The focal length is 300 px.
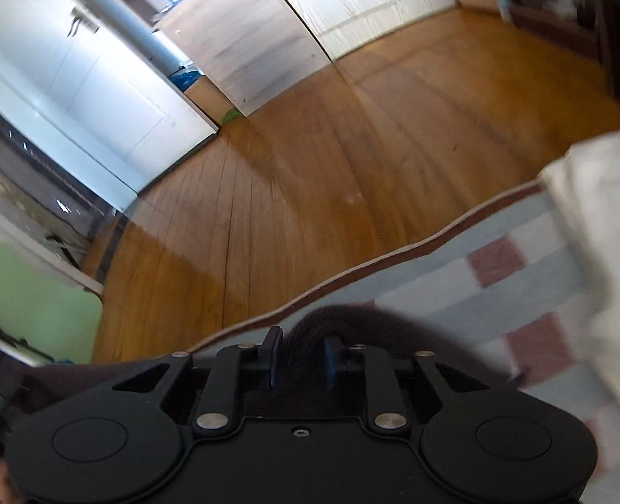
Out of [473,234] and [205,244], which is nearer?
[473,234]

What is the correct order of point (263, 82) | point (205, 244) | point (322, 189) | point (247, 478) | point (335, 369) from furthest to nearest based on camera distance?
1. point (263, 82)
2. point (205, 244)
3. point (322, 189)
4. point (335, 369)
5. point (247, 478)

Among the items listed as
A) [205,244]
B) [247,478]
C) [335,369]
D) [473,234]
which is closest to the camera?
[247,478]

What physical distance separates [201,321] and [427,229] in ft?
1.569

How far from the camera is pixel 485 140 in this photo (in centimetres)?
44.9

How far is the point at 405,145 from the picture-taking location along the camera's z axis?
55.7cm

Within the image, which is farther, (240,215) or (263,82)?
(263,82)

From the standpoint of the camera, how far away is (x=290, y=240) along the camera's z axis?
0.584 meters

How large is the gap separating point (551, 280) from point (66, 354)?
133.0 cm

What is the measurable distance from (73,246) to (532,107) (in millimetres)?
2849

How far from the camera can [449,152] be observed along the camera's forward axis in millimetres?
481

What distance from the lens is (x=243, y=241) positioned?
67.3cm

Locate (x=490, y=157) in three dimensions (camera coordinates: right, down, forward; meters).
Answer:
(0.301, -0.160, 0.425)

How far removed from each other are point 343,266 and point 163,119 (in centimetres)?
133.4

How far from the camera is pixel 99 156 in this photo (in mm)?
1445

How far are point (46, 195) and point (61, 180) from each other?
0.979 feet

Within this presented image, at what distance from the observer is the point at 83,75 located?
3.353 feet

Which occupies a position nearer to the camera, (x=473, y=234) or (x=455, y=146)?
(x=473, y=234)

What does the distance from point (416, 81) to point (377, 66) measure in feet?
0.778

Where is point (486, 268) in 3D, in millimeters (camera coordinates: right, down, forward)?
(222, 18, 336)

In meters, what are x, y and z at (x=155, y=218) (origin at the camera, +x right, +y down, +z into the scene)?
(-0.658, -0.150, 1.177)

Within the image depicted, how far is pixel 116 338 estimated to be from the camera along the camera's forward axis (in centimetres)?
82.3

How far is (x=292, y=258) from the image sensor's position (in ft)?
1.810
